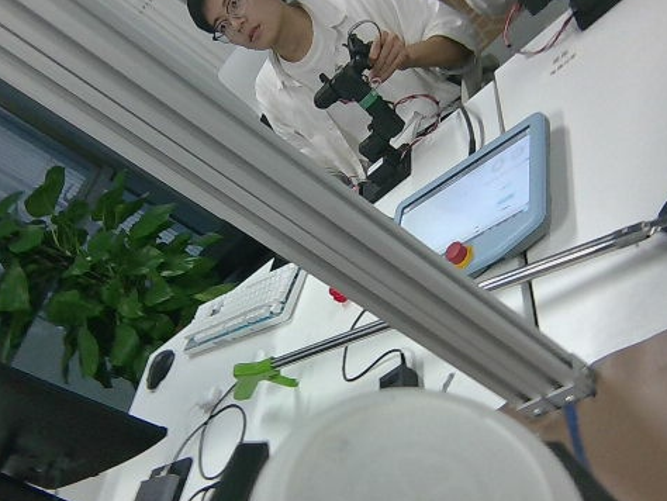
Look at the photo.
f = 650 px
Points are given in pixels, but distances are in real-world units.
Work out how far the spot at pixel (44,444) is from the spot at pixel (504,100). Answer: about 93.2cm
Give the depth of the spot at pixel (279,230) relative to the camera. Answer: about 42.9cm
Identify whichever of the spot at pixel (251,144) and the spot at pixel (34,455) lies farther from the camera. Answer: the spot at pixel (34,455)
